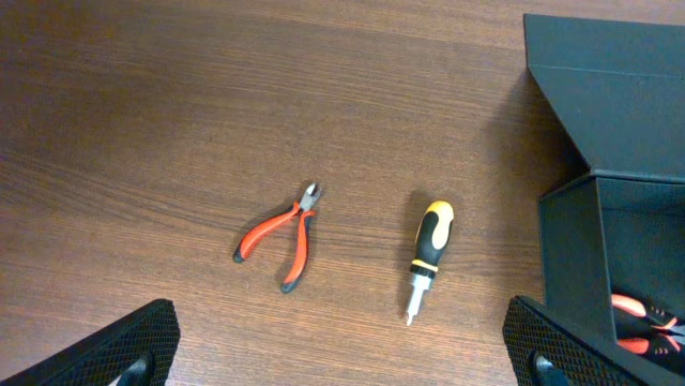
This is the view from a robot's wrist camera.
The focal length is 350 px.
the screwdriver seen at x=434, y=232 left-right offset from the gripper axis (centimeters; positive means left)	-8.5
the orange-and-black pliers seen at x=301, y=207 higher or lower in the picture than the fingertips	higher
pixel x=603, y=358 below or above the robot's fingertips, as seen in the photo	below
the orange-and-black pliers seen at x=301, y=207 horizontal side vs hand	left
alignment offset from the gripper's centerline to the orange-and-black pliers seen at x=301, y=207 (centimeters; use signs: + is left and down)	4.1, 9.4
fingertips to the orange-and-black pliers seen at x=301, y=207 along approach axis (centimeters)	23.6
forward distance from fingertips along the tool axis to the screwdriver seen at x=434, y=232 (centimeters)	20.4
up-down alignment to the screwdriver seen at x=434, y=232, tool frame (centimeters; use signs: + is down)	10.3
